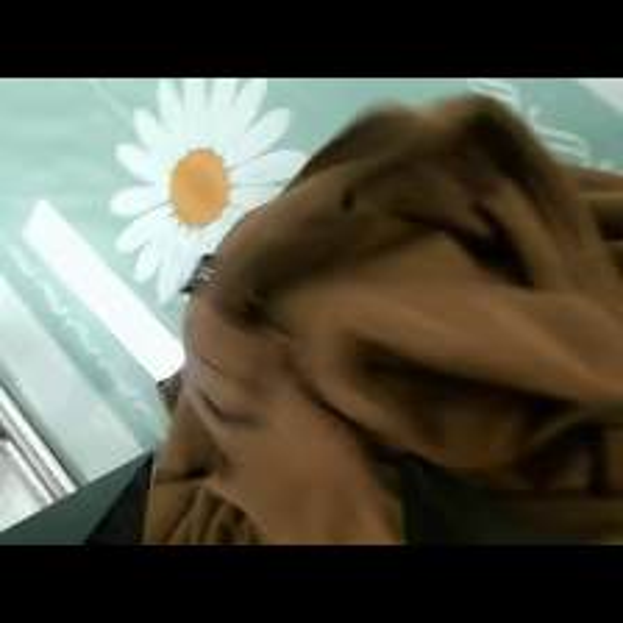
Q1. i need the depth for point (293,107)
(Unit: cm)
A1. 30.0 centimeters

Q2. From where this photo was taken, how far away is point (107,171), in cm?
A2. 36.9 centimeters

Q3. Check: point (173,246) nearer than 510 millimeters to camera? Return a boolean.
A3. True

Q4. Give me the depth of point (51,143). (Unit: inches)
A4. 15.4 inches

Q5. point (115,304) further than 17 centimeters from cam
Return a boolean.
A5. True

